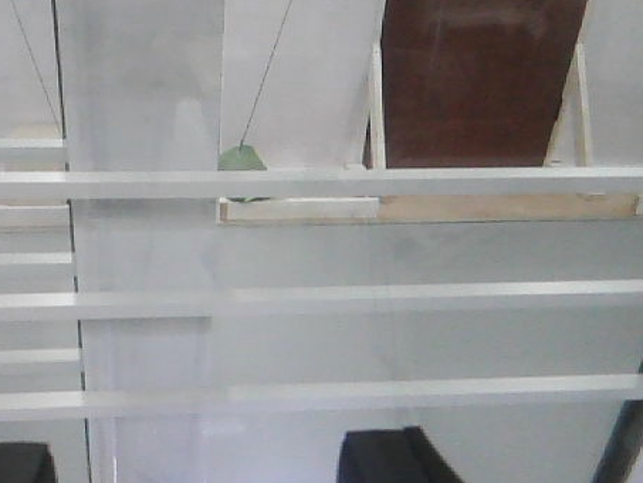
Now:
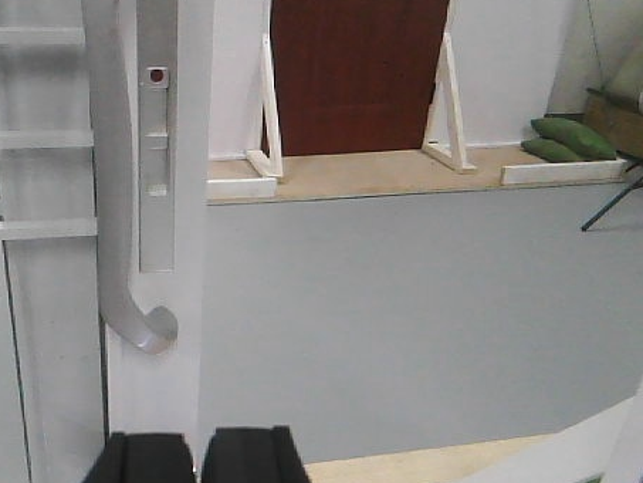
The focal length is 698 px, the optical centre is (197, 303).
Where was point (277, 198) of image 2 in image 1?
[378, 219]
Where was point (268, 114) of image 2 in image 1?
[374, 127]
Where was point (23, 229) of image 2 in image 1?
[107, 405]
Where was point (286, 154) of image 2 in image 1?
[389, 169]
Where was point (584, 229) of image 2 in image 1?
out of view
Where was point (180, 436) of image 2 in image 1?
on the gripper
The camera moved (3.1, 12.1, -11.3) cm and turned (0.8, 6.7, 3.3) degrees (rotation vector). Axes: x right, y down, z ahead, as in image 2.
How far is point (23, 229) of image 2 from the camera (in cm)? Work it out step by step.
Match in image 1: (107, 405)
Lens distortion: small
With the camera's turn undone = (107, 405) rotated by (-0.8, -6.7, -3.3) degrees = (29, 425)
Shift in y = 425 - 229 = 196 px
Pixels from centre = 425 - 303 = 122 px
Depth = (focal length * move down - pixels from centre * move ahead) / shift = (698 * 12.1 - 122 * (-11.3)) / 196 = (8445.8 - (-1378.6)) / 196 = 9824.4 / 196 = 50.1 cm
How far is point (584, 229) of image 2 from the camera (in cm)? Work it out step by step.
Match in image 1: out of view, so can't triangulate
Estimated depth ≈ 265.1 cm
